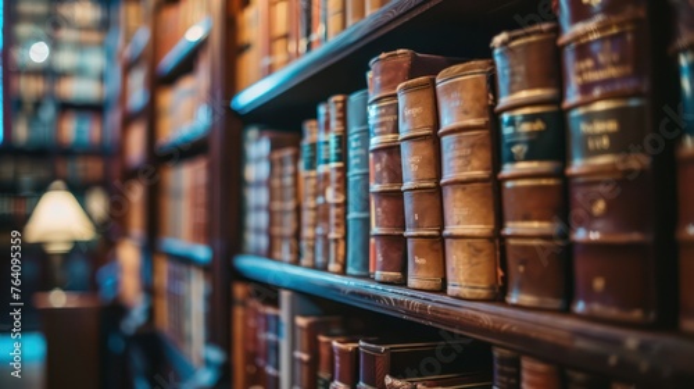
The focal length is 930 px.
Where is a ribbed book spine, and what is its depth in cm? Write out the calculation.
Pixel: (422, 182)
Edges: (417, 79), (428, 288)
Size in pixels = √((428 - 417)² + (288 - 79)²) = 209 px
Physical size ≈ 21.5 cm
Depth = focal length × physical size / size in pixels = 930 × 21.5 / 209 = 95.7 cm
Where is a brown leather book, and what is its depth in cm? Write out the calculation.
Pixel: (618, 167)
Edges: (610, 14), (626, 320)
Size in pixels = √((626 - 610)² + (320 - 14)²) = 306 px
Physical size ≈ 27.2 cm
Depth = focal length × physical size / size in pixels = 930 × 27.2 / 306 = 82.7 cm
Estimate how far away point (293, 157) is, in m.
1.21
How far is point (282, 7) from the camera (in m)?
1.21
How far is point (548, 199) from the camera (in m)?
0.87
